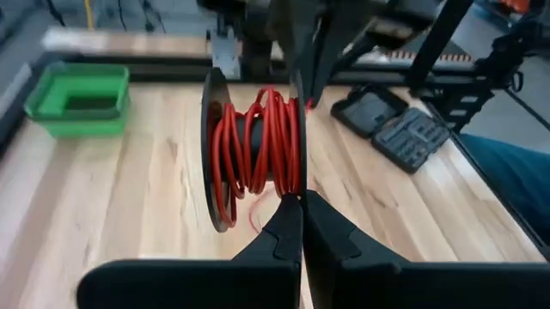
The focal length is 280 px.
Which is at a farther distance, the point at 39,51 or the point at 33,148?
the point at 39,51

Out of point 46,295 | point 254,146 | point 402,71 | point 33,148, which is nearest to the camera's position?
point 254,146

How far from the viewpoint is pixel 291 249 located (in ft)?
0.204

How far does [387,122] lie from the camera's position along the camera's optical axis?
531 mm

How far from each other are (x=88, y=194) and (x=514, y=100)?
293.7cm

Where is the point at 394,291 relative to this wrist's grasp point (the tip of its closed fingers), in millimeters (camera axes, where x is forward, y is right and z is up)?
(-71, 6, 0)

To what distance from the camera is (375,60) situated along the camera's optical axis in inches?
27.39

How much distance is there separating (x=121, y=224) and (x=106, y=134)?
6.05 inches

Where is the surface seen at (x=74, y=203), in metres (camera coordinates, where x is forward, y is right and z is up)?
(0.342, -0.252, -0.058)

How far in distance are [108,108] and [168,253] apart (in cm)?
26.7

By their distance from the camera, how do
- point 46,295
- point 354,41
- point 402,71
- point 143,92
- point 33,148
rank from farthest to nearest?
point 402,71 > point 143,92 > point 33,148 > point 46,295 > point 354,41

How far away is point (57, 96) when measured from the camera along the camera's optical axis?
0.423 meters

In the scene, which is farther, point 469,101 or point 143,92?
point 469,101

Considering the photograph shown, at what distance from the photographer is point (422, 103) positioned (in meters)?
0.616

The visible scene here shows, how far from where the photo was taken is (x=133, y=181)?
376 millimetres

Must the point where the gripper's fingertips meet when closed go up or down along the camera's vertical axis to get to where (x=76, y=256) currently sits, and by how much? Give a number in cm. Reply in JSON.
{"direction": "down", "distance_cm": 9.0}

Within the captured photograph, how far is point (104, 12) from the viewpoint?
6.858ft

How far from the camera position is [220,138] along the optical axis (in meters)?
0.115

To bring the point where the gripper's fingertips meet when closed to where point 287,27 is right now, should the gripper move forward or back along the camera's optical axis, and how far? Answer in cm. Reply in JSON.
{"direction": "forward", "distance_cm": 9.5}

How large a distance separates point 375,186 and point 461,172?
17.9cm

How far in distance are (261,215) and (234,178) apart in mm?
268

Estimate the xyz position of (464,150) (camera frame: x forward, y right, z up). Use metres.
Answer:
(0.530, 0.360, 0.012)

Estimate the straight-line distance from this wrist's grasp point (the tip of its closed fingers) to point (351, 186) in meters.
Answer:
0.337

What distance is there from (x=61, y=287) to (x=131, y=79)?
35.7 cm

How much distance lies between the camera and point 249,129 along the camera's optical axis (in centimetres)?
11.5

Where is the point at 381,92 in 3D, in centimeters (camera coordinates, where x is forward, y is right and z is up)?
(60.0, 22.6, 14.0)

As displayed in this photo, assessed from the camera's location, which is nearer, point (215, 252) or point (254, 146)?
point (254, 146)
